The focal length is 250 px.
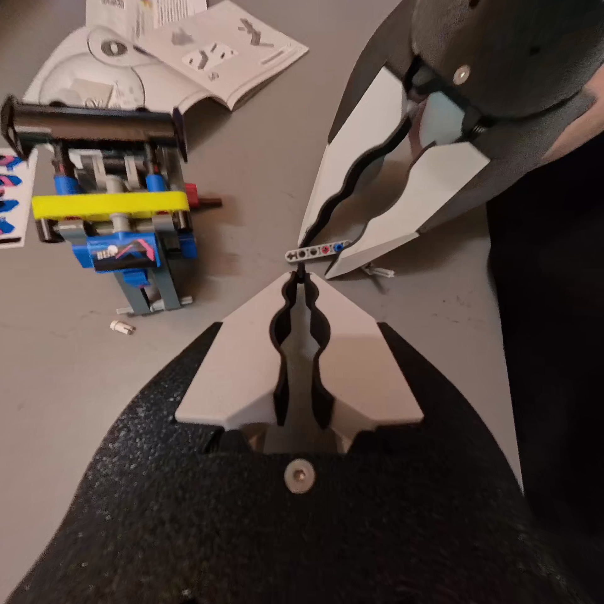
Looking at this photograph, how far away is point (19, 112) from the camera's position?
0.10m

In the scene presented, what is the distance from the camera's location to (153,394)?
0.07 m

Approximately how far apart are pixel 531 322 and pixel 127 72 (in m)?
0.34

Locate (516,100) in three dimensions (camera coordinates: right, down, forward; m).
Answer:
(0.084, -0.079, 0.100)

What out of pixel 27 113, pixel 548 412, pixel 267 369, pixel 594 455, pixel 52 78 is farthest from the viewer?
pixel 52 78

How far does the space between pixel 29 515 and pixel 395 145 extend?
0.818 feet

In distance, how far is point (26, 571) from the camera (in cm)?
10.7

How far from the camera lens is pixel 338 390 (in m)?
0.07

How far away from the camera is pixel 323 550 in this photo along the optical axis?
41mm

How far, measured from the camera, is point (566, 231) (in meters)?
0.17

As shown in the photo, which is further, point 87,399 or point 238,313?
point 87,399

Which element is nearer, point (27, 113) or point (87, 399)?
point (27, 113)

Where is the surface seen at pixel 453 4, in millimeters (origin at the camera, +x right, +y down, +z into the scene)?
(60, -119, 101)

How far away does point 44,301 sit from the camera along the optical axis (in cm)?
14.5

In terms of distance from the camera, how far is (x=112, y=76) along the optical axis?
0.593 ft

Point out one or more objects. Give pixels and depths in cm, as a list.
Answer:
- grey beam (315, 252): 17.9 cm
- table (254, 137): 21.6 cm
- lego model (111, 209): 10.4 cm

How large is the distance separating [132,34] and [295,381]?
1.103ft

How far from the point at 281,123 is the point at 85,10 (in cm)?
21.2
